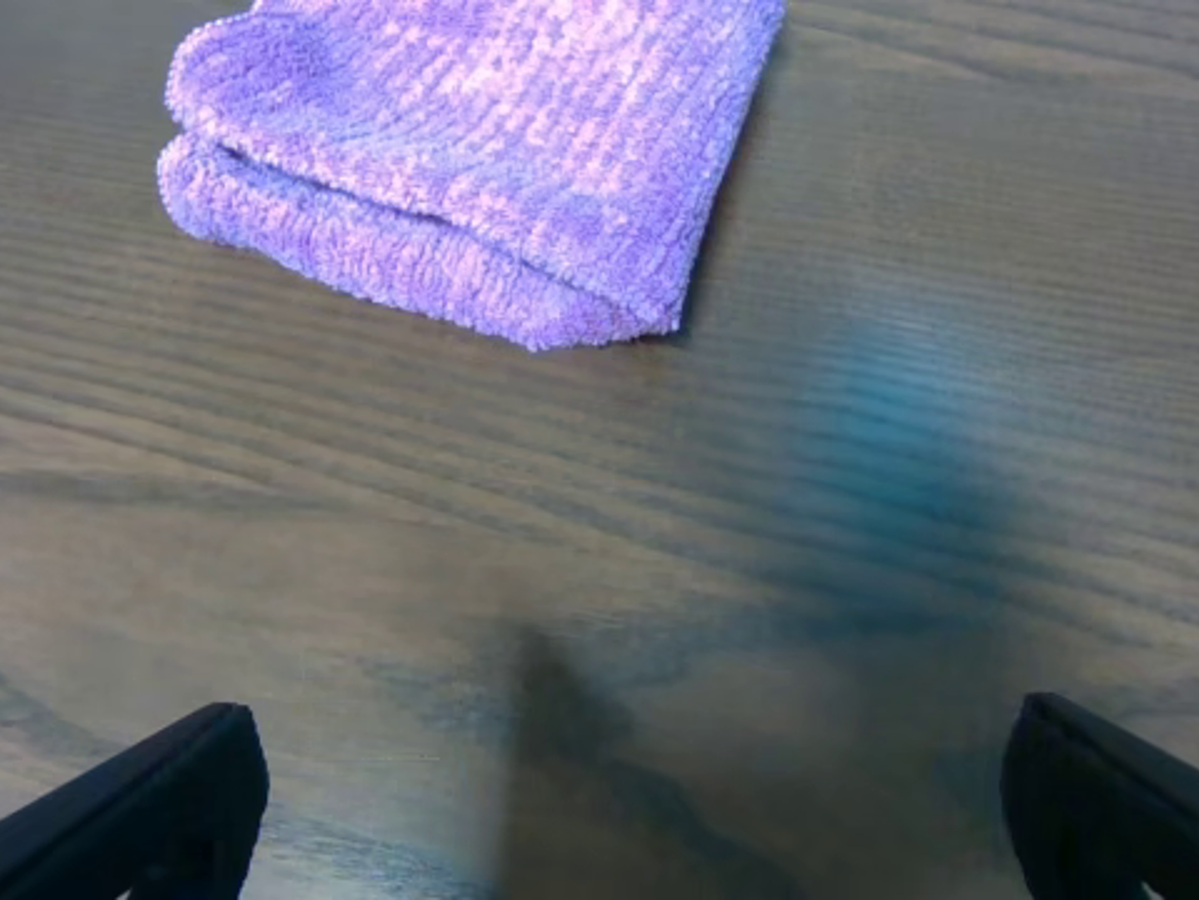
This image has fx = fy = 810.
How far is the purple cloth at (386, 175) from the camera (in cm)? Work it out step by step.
Actual size ≈ 15.1 cm
Endpoints: (161, 175), (720, 175)
Size in pixels = 720 - 161 = 559 px
Depth = focal length × actual size / size in pixels = 810 × 15.1 / 559 = 21.9 cm
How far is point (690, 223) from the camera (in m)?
0.207
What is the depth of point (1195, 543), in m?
0.184
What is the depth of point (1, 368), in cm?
22.4
